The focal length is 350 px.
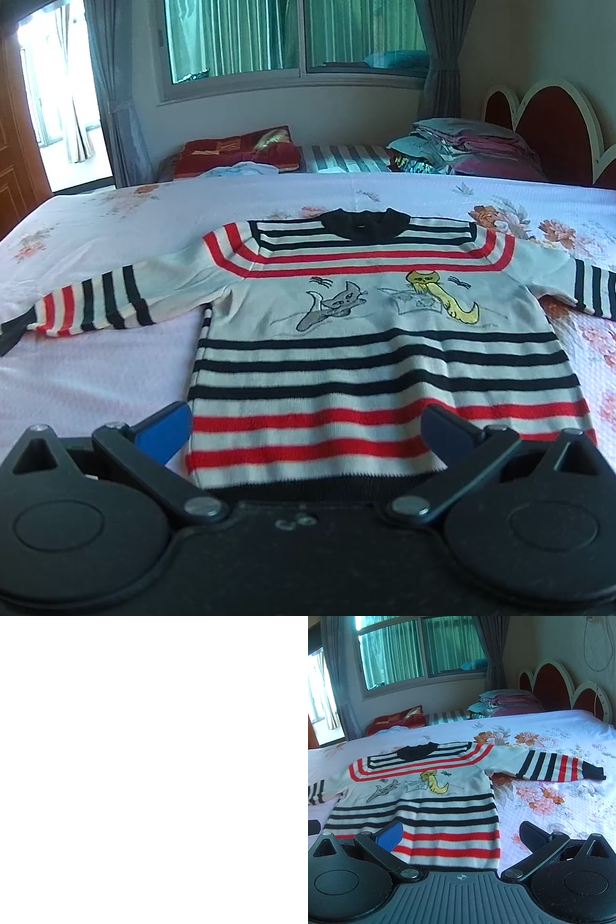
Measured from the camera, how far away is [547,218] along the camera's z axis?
62.3cm

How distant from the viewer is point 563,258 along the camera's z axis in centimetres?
50.2

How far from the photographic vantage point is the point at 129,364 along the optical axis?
36.0cm

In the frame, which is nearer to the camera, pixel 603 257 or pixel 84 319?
pixel 84 319

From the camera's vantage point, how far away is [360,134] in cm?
194.5

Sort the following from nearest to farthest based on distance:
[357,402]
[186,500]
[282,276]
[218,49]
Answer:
[186,500] < [357,402] < [282,276] < [218,49]

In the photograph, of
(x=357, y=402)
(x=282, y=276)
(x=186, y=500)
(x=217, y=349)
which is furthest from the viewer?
(x=282, y=276)

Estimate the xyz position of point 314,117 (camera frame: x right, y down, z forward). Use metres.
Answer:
(0.037, -1.127, 1.874)

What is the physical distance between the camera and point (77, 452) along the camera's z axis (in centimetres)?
7.9

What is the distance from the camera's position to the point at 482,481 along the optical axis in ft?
0.220

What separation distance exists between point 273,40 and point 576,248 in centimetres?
204.3

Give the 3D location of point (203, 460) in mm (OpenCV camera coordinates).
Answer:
(-90, 130, 273)

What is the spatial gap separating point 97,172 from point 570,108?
3614mm

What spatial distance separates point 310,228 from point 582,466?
21.58 inches

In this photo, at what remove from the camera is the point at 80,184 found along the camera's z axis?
8.867 ft

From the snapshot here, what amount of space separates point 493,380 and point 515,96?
6.394 ft

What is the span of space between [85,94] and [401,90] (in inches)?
126.29

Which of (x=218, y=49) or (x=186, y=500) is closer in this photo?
(x=186, y=500)

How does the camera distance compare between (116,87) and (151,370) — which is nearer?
(151,370)

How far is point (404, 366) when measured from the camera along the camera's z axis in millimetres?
342

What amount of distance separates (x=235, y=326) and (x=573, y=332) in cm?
44.5

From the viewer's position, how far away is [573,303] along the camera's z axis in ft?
1.336

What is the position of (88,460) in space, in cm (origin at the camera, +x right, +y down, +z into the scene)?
(-6.3, 4.3, 8.0)
